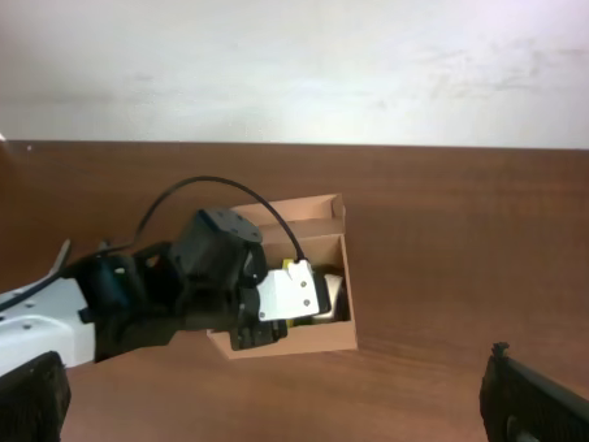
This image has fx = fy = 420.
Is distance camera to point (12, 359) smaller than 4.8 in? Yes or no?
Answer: No.
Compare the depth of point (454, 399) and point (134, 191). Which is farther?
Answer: It would be point (134, 191).
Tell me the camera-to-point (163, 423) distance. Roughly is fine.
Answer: I'd estimate 23 in.
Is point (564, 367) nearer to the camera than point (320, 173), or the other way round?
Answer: Point (564, 367), it seems.
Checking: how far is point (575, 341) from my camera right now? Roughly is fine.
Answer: It's 22 in away.
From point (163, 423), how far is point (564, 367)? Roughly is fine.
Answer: My estimate is 21 in.
